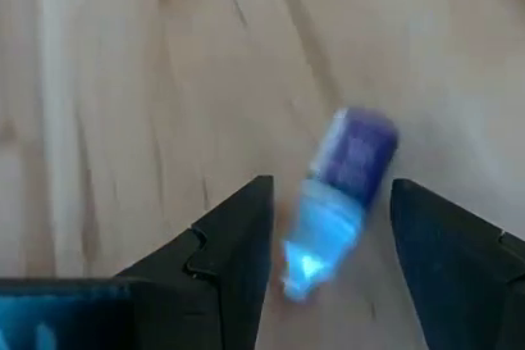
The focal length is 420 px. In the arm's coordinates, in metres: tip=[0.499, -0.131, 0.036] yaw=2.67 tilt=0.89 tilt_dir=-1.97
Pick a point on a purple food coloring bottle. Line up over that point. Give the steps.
Purple food coloring bottle: at (338, 192)
Spot straight below the gripper: (340, 198)
Error right in the picture ≈ 0.000 m
Error up in the picture ≈ 0.000 m
Picture right, in the arm's axes = (cos(yaw), sin(yaw)) = (cos(2.67), sin(2.67)) = (-0.891, 0.454)
Picture up, in the arm's axes = (-sin(yaw), cos(yaw)) = (-0.454, -0.891)
Move = error right × picture right + error up × picture up = 0.000 × (-0.891, 0.454) + 0.000 × (-0.454, -0.891) = (0.000, 0.000) m
New position = tip + move = (0.499, -0.131) + (0.000, 0.000) = (0.499, -0.131) m
Distance to move = √(0.000² + 0.000²) = 0.000 m
Lined up already (within 0.02 m)? 0.000 < 0.02, so yes
